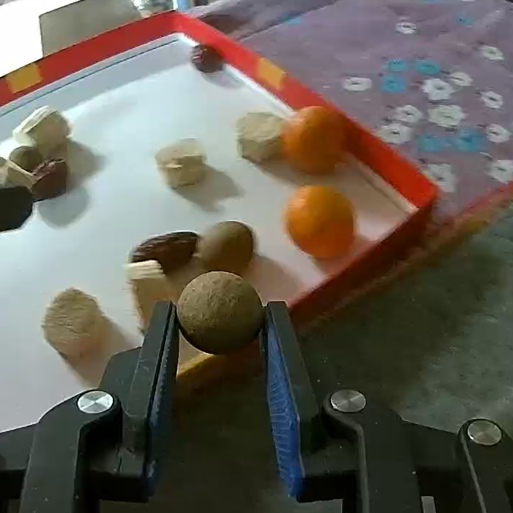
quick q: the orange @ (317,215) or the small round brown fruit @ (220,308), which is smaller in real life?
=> the small round brown fruit
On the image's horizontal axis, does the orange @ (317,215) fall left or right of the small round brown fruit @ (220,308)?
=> right
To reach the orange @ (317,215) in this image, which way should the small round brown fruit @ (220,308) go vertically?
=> up
